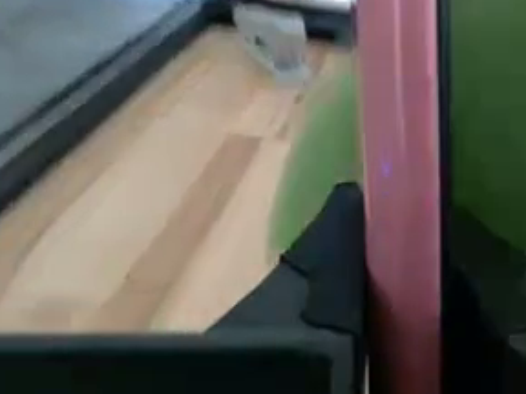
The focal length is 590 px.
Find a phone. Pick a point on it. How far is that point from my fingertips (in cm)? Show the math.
Where the fingertips would meet: at (393, 220), depth ≈ 11.0 cm
Phone: at (393, 57), depth ≈ 6.9 cm
Forward = object depth - fingertip depth = 6.9 - 11.0 = -4.1 cm
Right of the fingertips ≈ -0.4 cm
Down from the fingertips ≈ -2.6 cm
Distance = √(forward² + right² + down²) = √((-4.1)² + (-0.4)² + (-2.6)²) = 4.9 cm
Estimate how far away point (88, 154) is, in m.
0.426
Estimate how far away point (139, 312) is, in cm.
30.9
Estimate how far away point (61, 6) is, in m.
2.651
